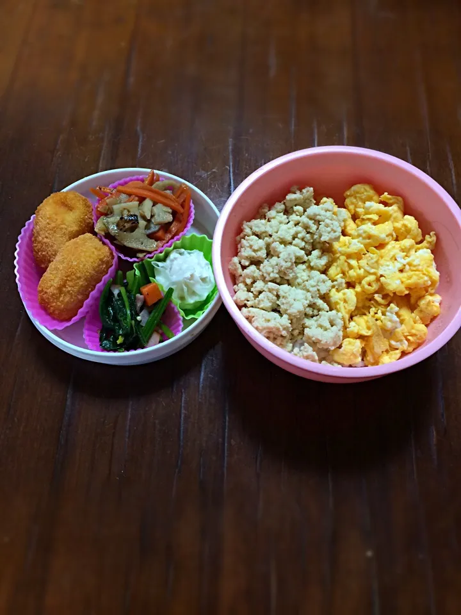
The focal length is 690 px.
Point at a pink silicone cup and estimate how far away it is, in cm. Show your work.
Pixel: (35, 275)
Endpoints: (15, 254), (84, 316)
Size in the image = sqrt((84 - 15)^2 + (316 - 254)^2) = 93 px
Physical size: about 5.1 cm
Depth = focal length * physical size / size in the image = 690 * 5.1 / 93 = 37.8 cm
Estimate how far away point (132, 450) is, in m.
0.357
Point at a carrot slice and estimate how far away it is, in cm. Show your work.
Pixel: (152, 196)
Endpoints: (118, 186), (182, 207)
Size in the image = sqrt((182 - 118)^2 + (207 - 186)^2) = 67 px
Physical size: about 3.8 cm
Depth = focal length * physical size / size in the image = 690 * 3.8 / 67 = 39.1 cm
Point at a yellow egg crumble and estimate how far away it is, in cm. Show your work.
Pixel: (381, 280)
Endpoints: (370, 185), (381, 363)
Size in the image = sqrt((381 - 370)^2 + (363 - 185)^2) = 178 px
Physical size: about 9.2 cm
Depth = focal length * physical size / size in the image = 690 * 9.2 / 178 = 35.7 cm
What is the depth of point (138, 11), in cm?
47.8
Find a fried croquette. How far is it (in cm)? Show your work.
Pixel: (73, 276)
Endpoints: (48, 312), (98, 239)
Size in the image = sqrt((98 - 48)^2 + (312 - 239)^2) = 88 px
Physical size: about 4.8 cm
Depth = focal length * physical size / size in the image = 690 * 4.8 / 88 = 37.6 cm
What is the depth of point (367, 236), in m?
0.360
